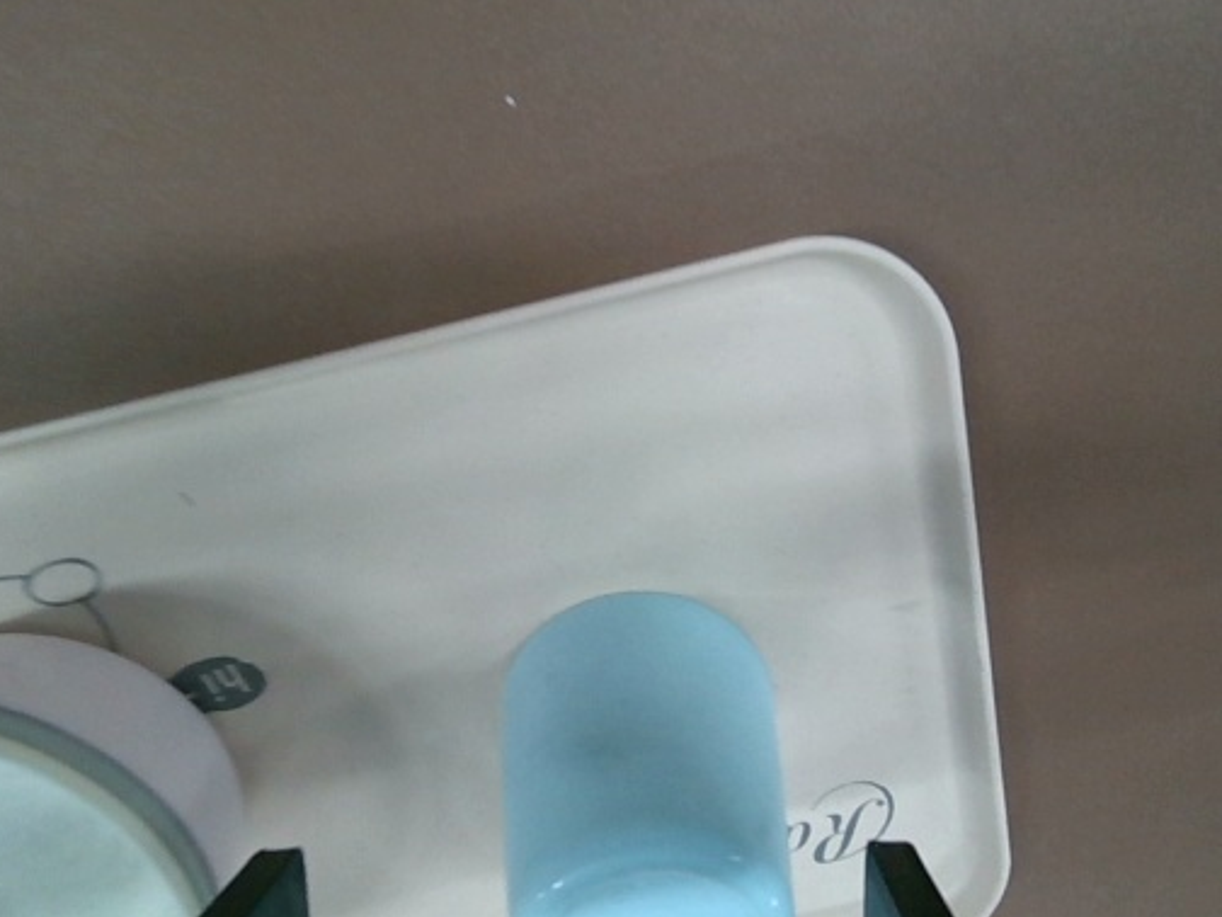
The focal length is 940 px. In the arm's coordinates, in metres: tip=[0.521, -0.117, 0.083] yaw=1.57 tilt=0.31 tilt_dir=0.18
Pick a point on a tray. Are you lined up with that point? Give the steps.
Tray: at (343, 532)
Spot straight below the gripper: (590, 771)
Offset right in the image: about -0.061 m
Offset up in the image: about 0.027 m
Image right, in the arm's axes = (cos(yaw), sin(yaw)) = (cos(1.57), sin(1.57)) = (0.001, 1.000)
Image up, in the arm's axes = (-sin(yaw), cos(yaw)) = (-1.000, 0.001)
Move = offset right * image right + offset up * image up = -0.061 * (0.001, 1.000) + 0.027 * (-1.000, 0.001) = (-0.027, -0.061) m
Target = tip + move = (0.521, -0.117) + (-0.027, -0.061) = (0.494, -0.178) m
Distance to move = sqrt((-0.027)^2 + (-0.061)^2) = 0.067 m
Lined up (within 0.02 m)? 0.067 >= 0.02, so no
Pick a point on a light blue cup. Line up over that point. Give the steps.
Light blue cup: at (651, 896)
Spot straight below the gripper: (590, 771)
Offset right in the image: about 0.010 m
Offset up in the image: about -0.011 m
Image right, in the arm's axes = (cos(yaw), sin(yaw)) = (cos(1.57), sin(1.57)) = (0.001, 1.000)
Image up, in the arm's axes = (-sin(yaw), cos(yaw)) = (-1.000, 0.001)
Move = offset right * image right + offset up * image up = 0.010 * (0.001, 1.000) + (-0.011) * (-1.000, 0.001) = (0.011, 0.010) m
Target = tip + move = (0.521, -0.117) + (0.011, 0.010) = (0.532, -0.107) m
Distance to move = sqrt(0.011^2 + 0.010^2) = 0.015 m
Lined up before moving (within 0.02 m)? 0.015 < 0.02, so yes
